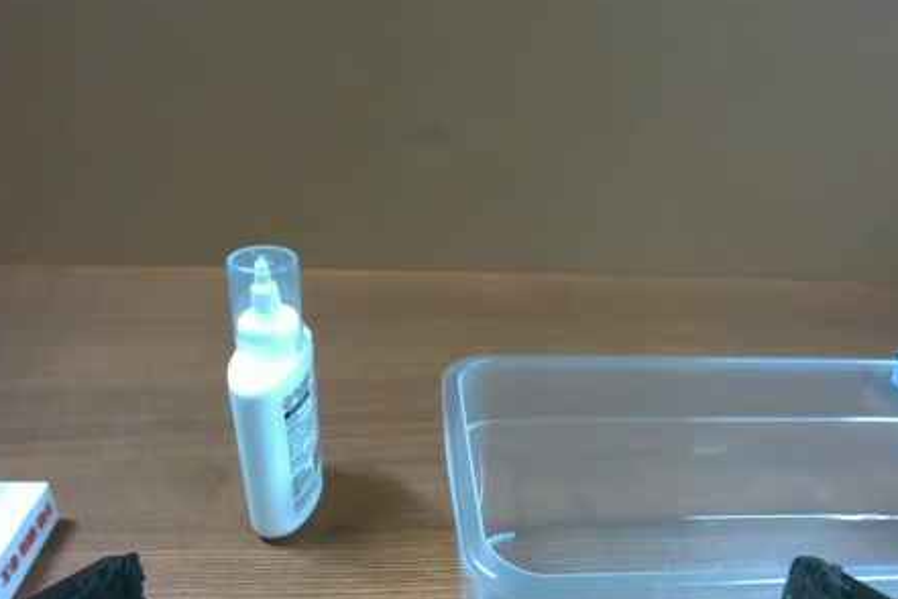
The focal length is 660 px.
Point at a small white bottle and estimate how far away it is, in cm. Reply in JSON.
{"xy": [269, 371], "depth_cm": 28.5}
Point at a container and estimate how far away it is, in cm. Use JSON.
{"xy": [658, 473], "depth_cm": 33.8}
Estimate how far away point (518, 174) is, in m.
0.59
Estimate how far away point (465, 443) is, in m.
0.25
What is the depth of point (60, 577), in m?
0.30
